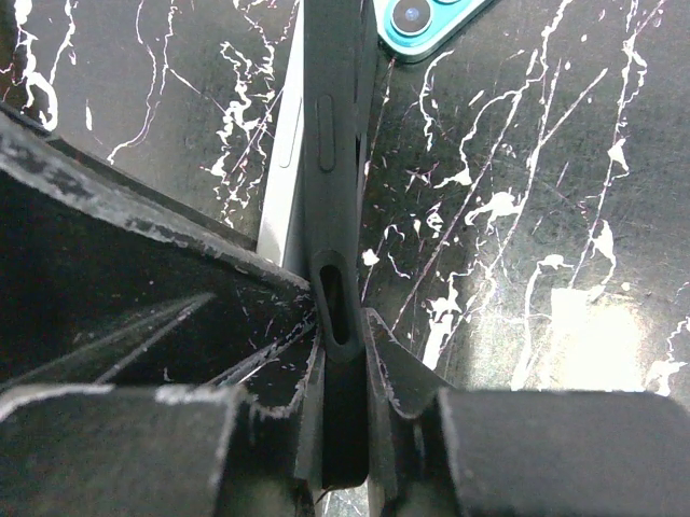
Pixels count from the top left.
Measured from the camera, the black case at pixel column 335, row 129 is 9.8 centimetres away.
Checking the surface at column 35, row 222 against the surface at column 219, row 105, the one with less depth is the surface at column 35, row 222.
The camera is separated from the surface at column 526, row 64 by 16.2 centimetres.
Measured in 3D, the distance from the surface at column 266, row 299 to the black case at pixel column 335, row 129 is 4.2 centimetres.
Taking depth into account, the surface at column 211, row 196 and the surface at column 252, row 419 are 15.9 centimetres apart.
